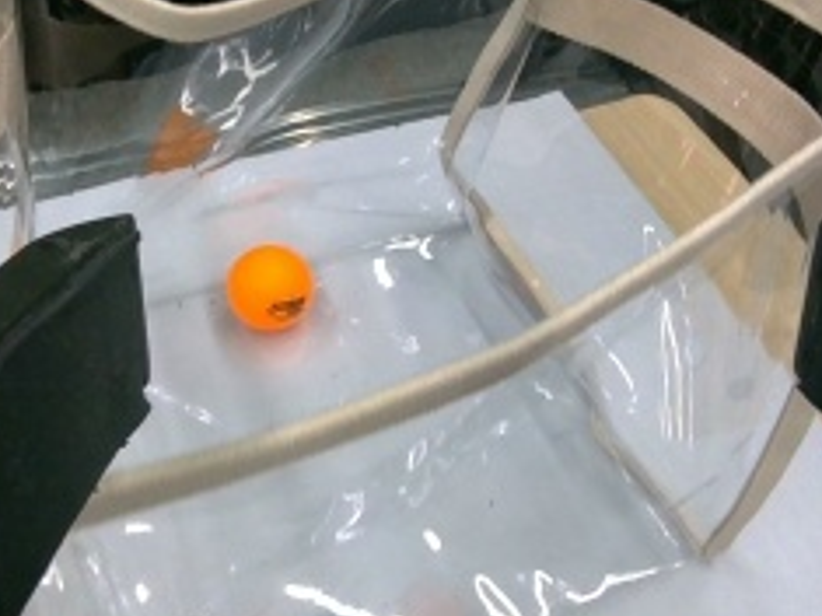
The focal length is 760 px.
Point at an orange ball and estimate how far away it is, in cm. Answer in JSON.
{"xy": [271, 285], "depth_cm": 35.3}
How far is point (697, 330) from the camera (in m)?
0.39
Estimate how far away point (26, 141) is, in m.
0.26
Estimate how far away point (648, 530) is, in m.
0.32
